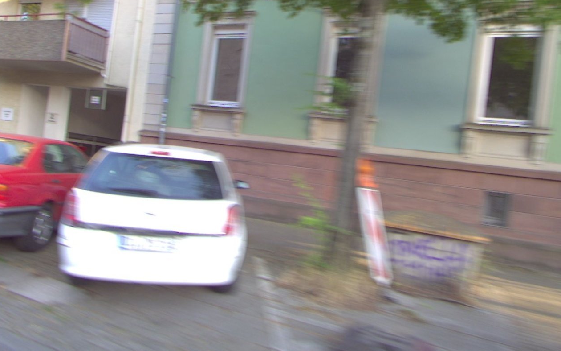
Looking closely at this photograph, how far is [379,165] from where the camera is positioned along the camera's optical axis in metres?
9.56

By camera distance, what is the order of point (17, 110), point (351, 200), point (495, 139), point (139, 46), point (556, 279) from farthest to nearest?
point (17, 110), point (139, 46), point (495, 139), point (556, 279), point (351, 200)

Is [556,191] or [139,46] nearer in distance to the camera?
[556,191]

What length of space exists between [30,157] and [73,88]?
367 inches

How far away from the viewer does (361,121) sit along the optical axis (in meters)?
5.34

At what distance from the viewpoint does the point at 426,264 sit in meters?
5.56

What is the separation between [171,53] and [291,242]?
645cm

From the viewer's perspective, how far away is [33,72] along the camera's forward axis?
14.2 meters

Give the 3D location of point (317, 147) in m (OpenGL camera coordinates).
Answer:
(0.87, 0.63, -10.22)

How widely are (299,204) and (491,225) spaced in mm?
4055

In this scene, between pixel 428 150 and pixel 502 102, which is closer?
pixel 428 150

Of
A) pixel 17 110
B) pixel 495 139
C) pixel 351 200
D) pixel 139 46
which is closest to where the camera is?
pixel 351 200

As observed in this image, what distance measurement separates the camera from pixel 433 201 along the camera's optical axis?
358 inches

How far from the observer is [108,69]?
1284 cm

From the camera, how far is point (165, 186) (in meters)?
4.23

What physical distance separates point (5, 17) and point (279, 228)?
10072 mm

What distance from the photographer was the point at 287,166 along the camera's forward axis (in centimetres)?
1047

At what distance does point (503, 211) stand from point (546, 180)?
3.08 ft

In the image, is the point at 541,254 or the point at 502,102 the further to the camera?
the point at 502,102

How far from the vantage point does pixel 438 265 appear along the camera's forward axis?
5533 millimetres

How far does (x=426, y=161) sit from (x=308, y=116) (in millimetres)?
2877

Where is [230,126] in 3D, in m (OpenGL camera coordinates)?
(-1.28, 1.21, -11.25)

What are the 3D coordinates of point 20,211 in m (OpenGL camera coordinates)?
(-2.95, -0.39, -5.00)
